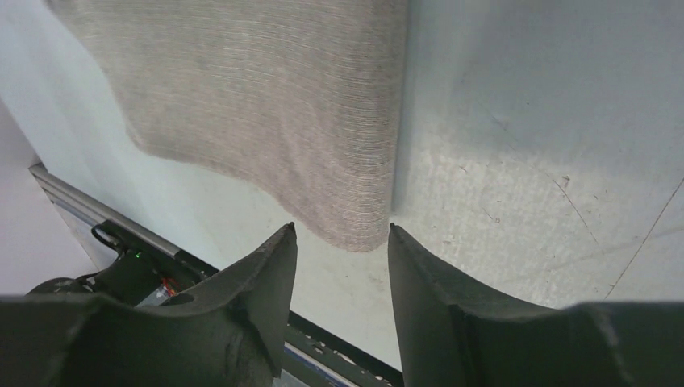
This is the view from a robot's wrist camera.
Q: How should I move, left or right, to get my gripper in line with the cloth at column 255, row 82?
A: Should be left.
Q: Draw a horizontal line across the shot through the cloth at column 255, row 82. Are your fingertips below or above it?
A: The fingertips appear below the cloth at column 255, row 82 in the shot.
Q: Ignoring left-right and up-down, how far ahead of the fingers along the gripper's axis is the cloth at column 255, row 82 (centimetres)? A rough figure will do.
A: It's 10 centimetres.
